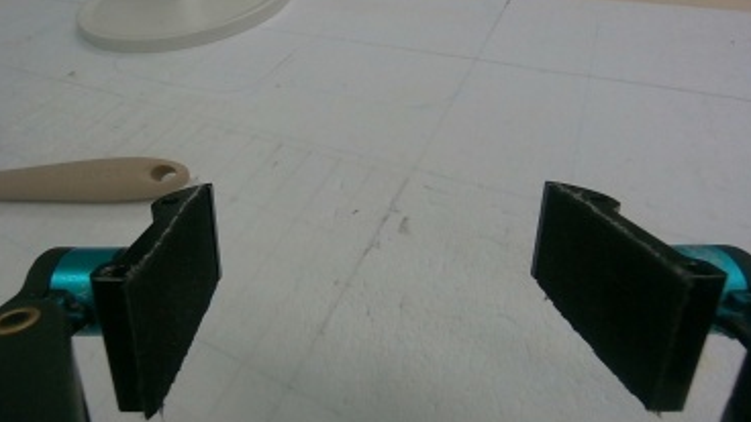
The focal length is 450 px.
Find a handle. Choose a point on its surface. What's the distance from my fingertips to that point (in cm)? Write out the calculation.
Where the fingertips would meet: pixel (365, 219), depth ≈ 11.2 cm
Handle: pixel (113, 178), depth ≈ 22.9 cm
Ahead = object depth - fingertip depth = 22.9 - 11.2 = 11.7 cm
Right of the fingertips ≈ -12.1 cm
Down from the fingertips ≈ -1.4 cm
Total distance = √(ahead² + right² + down²) = √(11.7² + (-12.1)² + (-1.4)²) = 16.9 cm
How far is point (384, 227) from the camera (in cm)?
20.8
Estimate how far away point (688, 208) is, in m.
0.20
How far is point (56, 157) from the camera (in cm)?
27.4
